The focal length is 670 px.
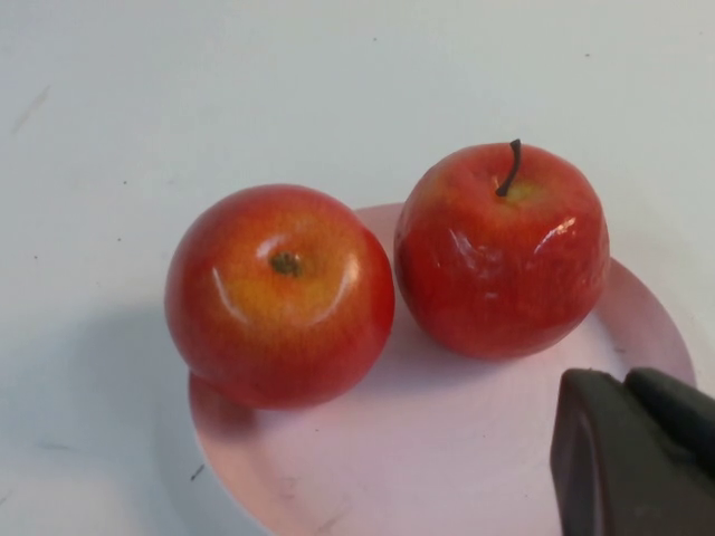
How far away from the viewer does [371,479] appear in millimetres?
203

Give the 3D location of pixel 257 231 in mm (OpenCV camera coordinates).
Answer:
(-25, -12, 173)

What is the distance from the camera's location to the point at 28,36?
1.197ft

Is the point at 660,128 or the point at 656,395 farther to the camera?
the point at 660,128

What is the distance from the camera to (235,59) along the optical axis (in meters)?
0.346

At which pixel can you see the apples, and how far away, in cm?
(497, 251), 18.1 cm

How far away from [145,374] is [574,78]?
0.244 metres

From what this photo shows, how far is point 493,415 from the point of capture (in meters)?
0.215

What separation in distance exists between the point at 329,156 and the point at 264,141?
32mm

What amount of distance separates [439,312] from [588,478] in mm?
116

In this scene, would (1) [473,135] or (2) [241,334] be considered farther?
(1) [473,135]

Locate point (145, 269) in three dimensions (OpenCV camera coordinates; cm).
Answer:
(-7.9, -0.3, 25.7)

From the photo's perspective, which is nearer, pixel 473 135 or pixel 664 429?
pixel 664 429

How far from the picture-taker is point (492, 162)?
206 mm

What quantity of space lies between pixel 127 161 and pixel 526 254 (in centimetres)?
19.2

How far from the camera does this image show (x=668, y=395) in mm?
99

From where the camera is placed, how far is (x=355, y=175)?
0.287m

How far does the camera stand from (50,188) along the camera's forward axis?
0.942 ft
